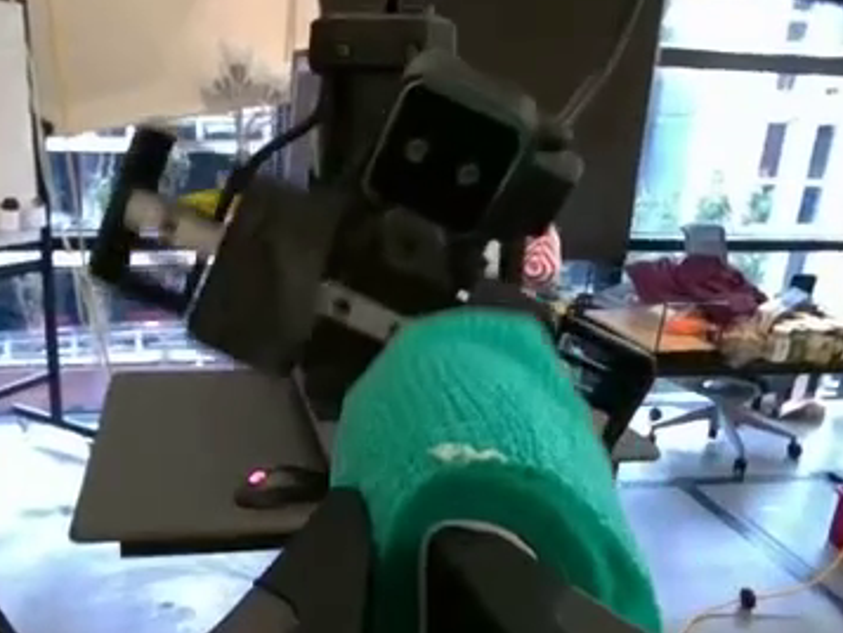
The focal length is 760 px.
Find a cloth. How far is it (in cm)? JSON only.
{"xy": [700, 282], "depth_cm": 224.4}
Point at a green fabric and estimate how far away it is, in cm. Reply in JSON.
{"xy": [468, 445], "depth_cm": 9.3}
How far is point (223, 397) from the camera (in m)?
1.291
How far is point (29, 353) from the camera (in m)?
3.268
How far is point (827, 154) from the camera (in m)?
3.358
